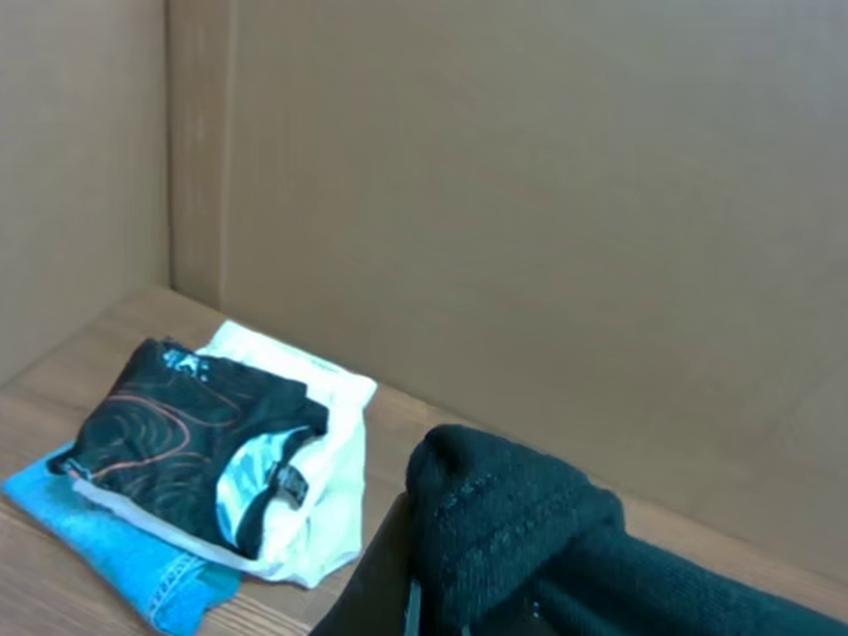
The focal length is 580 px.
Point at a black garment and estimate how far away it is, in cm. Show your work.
Location: (188, 405)
Endpoints: (156, 514), (226, 361)
Span in the image = √((226 - 156)² + (514 - 361)²) = 168 px
Actual span ≈ 18.1 cm
Depth = focal length × actual span / span in the image = 580 × 18.1 / 168 = 62.5 cm
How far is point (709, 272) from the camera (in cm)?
65.9
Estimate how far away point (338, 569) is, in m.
0.66
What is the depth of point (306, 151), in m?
0.73
